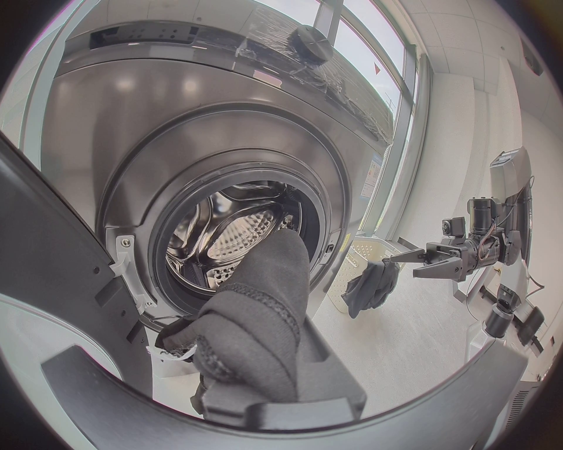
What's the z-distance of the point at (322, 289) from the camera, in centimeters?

44.5 cm

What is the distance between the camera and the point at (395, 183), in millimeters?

1625 mm

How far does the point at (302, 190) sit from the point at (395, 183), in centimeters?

204.1 cm

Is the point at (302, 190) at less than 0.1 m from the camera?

No

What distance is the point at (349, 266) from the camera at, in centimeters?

67.5 cm

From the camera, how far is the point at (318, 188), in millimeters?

250 mm

